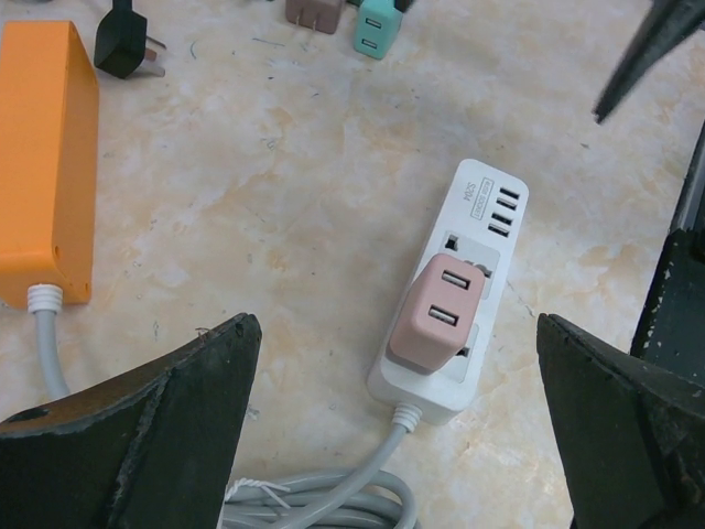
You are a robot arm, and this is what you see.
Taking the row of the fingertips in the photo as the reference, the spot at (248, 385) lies below it.
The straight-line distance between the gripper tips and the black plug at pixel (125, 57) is 265 millimetres.
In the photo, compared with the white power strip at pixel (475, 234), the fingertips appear lower.
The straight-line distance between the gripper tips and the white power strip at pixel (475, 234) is 136 millimetres.
